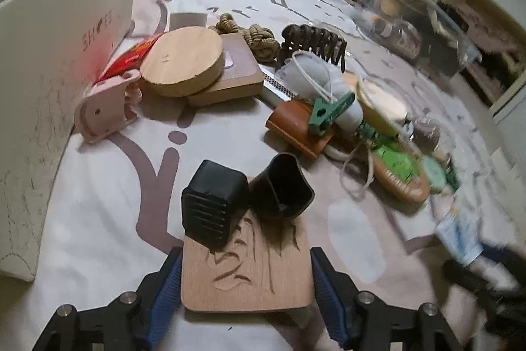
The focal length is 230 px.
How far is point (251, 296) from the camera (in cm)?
9.8
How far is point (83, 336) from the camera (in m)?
0.057
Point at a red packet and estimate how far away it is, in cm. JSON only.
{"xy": [130, 59], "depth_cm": 14.7}
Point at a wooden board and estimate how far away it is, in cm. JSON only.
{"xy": [263, 270], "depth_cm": 10.5}
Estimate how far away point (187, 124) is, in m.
0.164
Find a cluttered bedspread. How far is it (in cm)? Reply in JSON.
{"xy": [113, 222], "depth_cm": 11.6}
